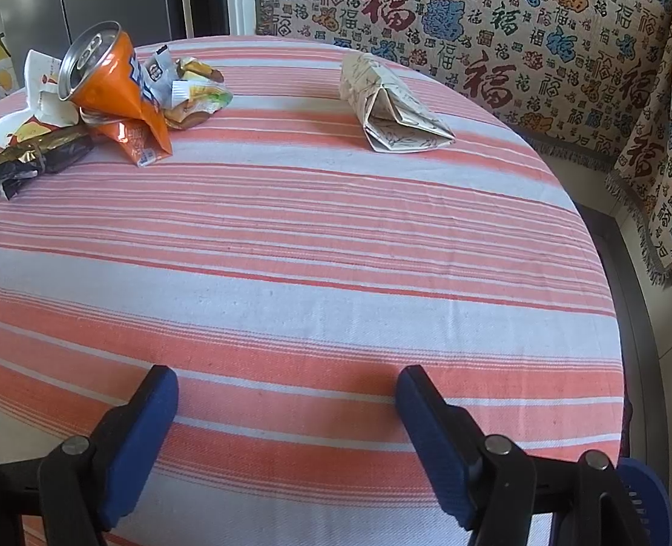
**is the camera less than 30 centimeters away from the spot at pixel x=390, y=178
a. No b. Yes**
b.

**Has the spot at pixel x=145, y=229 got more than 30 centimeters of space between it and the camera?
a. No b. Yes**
a.

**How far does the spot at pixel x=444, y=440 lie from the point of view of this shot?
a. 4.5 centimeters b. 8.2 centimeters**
b.

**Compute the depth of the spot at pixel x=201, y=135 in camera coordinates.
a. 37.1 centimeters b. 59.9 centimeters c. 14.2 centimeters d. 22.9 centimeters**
d.

